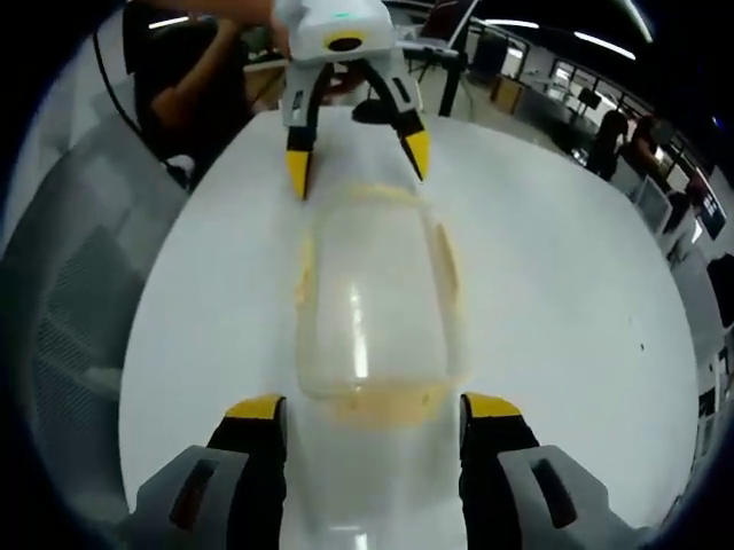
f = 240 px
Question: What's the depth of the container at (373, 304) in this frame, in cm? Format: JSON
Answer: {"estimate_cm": 17.0}

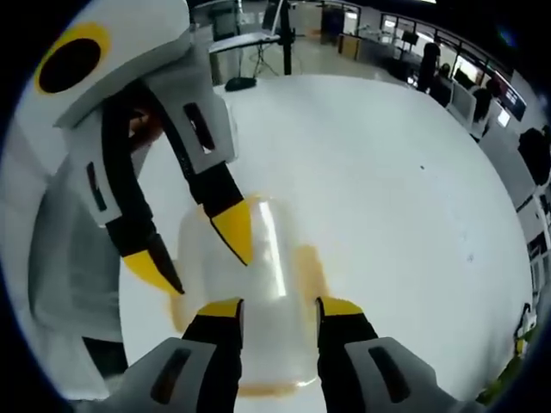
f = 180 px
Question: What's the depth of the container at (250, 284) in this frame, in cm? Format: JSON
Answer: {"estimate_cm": 20.0}

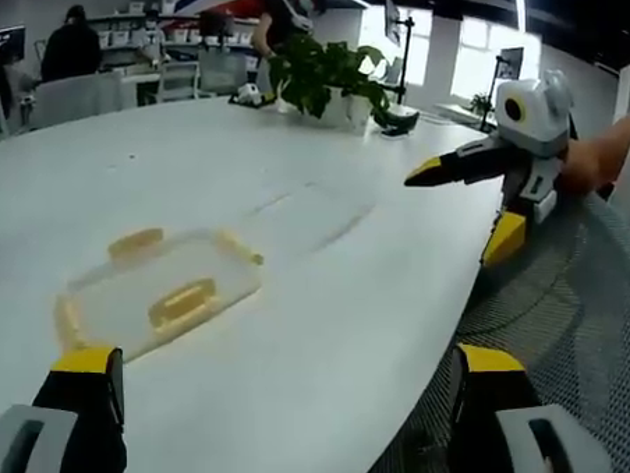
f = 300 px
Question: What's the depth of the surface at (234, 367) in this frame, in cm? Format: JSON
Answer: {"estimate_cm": 19.3}

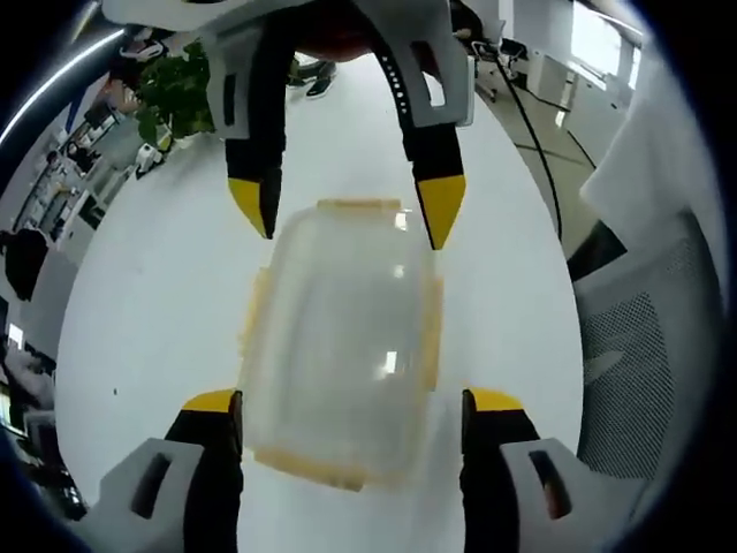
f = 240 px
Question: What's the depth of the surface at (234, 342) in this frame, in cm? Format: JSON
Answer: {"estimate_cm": 21.2}

